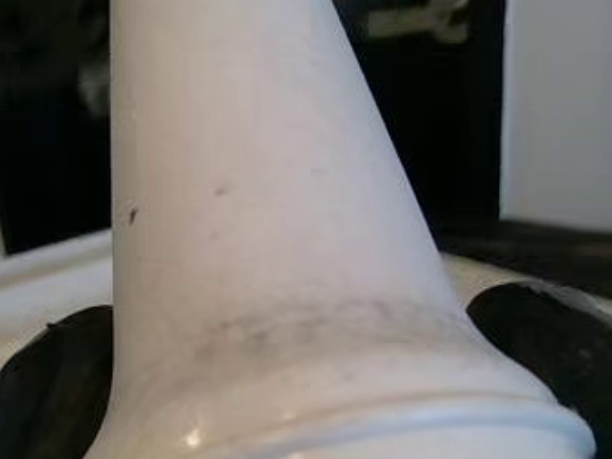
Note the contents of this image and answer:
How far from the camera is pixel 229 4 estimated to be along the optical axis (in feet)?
0.276

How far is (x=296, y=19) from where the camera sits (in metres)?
0.085

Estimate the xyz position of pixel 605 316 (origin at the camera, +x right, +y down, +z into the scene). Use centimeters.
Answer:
(3.0, 0.9, 7.7)

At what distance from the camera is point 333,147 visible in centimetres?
7.4

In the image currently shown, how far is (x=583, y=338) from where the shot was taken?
74 mm

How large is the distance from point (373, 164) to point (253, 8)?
2.4cm

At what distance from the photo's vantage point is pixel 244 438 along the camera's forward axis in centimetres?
5.4

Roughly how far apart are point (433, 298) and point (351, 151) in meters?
0.017

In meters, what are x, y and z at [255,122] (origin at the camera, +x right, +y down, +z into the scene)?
(-0.005, -0.011, 0.073)

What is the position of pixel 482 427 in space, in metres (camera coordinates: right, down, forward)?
(0.014, 0.016, 0.058)

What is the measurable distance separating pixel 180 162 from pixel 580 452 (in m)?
0.045

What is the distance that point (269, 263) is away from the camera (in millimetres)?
64

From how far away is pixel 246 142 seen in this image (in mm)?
71

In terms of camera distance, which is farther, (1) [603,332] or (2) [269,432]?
(1) [603,332]

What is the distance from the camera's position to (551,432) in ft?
0.202

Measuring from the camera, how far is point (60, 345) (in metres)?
0.070

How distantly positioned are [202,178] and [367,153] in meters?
0.018
